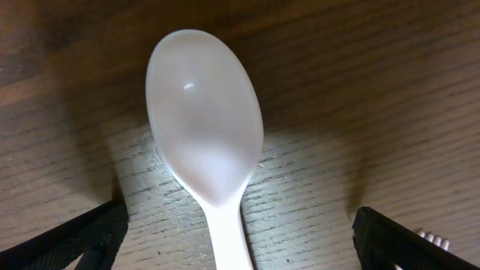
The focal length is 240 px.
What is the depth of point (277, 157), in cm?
8.7
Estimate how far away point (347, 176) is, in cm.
9.2
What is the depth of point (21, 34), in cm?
6.6
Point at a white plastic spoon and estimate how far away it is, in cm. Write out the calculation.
Pixel: (202, 103)
Opposite edges: (165, 162), (263, 138)
Apparent size = √((263 - 165)² + (162 - 138)²) = 101 px
Actual size ≈ 3.4 cm
Depth = focal length × actual size / apparent size = 240 × 3.4 / 101 = 8.1 cm
